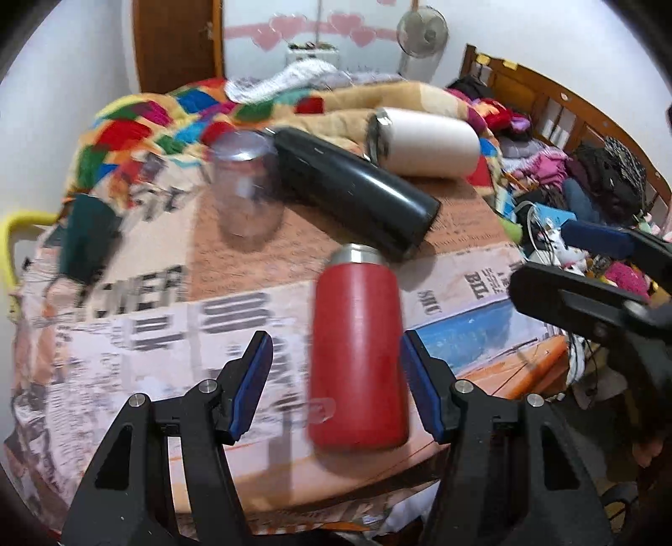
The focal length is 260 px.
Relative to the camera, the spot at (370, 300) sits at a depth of 14.4 centimeters.
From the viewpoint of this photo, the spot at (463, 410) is 6.6 centimeters away.
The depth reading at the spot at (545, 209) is 58.3 centimeters.
